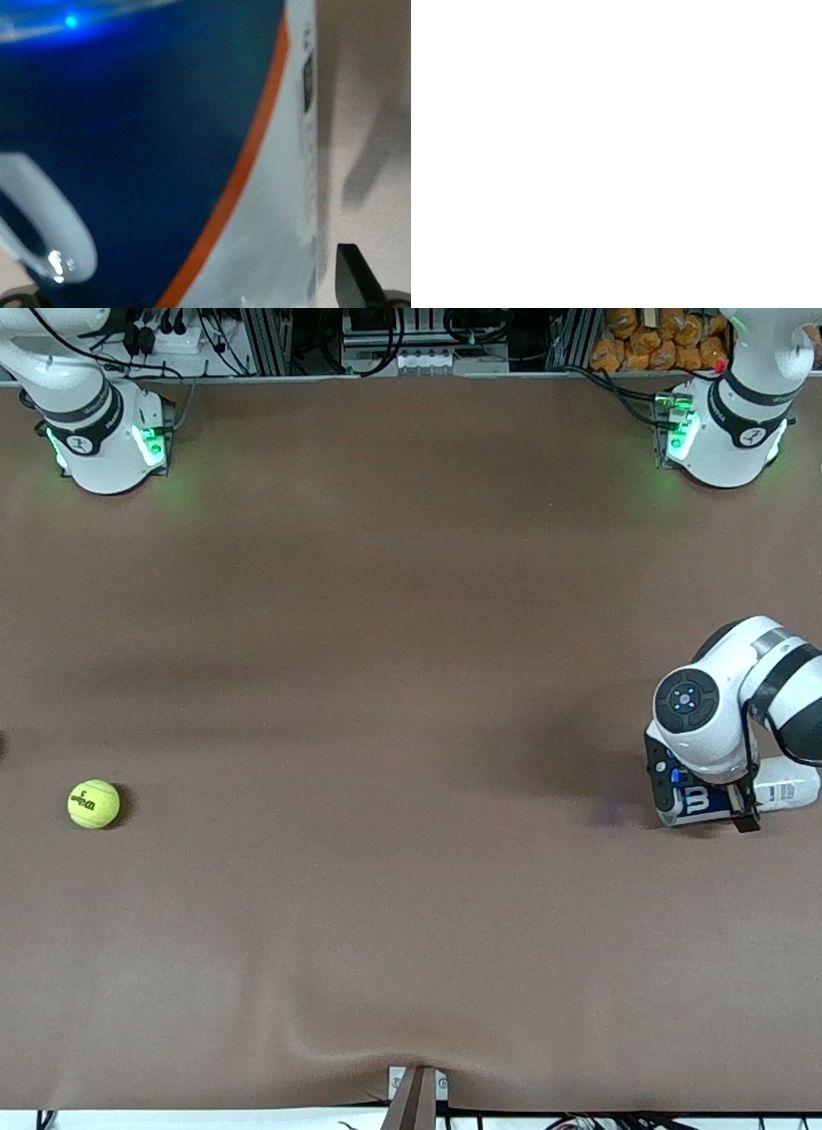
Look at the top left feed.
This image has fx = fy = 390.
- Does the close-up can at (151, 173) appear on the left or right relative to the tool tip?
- Left
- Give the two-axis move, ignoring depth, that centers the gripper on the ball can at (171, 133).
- Left by 0.3 inches and up by 2.5 inches
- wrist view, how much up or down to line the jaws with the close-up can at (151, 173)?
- Up by 2.2 inches
